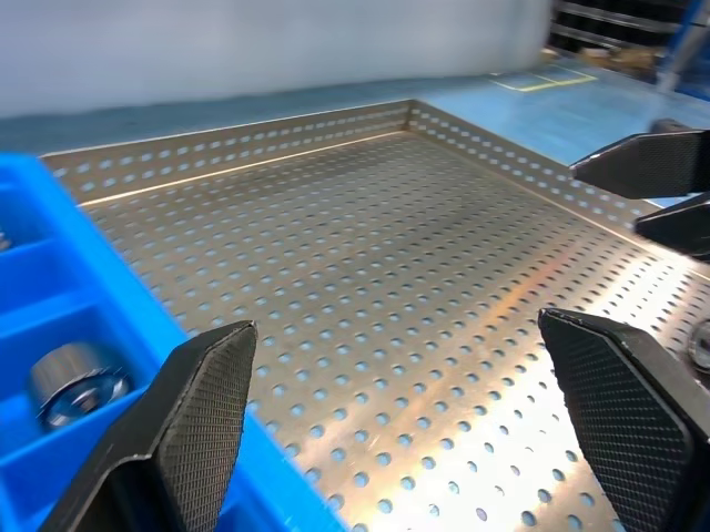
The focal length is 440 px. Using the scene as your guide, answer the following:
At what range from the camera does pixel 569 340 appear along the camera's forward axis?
9.1 cm

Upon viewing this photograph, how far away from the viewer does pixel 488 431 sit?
0.808 ft

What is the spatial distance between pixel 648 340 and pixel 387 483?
0.568 feet

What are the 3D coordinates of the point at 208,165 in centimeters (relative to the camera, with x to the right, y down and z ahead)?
(-14.9, -10.3, 43.6)

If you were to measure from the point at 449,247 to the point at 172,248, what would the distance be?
0.778ft

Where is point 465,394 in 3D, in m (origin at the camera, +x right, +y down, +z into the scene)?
(0.066, 0.076, 0.267)

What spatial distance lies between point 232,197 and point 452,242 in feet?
0.70

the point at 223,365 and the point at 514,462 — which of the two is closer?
the point at 223,365

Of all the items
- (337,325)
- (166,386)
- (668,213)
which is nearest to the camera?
(166,386)

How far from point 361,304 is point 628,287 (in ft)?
0.83

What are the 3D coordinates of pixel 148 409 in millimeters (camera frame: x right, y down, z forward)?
(-32, 21, 66)

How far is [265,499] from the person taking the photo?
122 mm

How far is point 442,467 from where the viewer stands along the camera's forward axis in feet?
0.75

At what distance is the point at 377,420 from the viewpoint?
9.73 inches

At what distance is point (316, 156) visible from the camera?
0.52m

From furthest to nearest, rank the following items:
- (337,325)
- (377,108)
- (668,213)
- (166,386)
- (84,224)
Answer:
(377,108)
(337,325)
(84,224)
(668,213)
(166,386)

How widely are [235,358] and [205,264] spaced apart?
261 mm

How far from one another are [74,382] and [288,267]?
0.599 feet

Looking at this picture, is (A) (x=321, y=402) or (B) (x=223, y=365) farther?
(A) (x=321, y=402)

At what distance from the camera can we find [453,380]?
27.4 centimetres

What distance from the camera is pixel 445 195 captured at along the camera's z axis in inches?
19.22

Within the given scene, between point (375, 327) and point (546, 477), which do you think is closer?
point (546, 477)

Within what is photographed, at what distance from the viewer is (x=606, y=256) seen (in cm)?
43.3
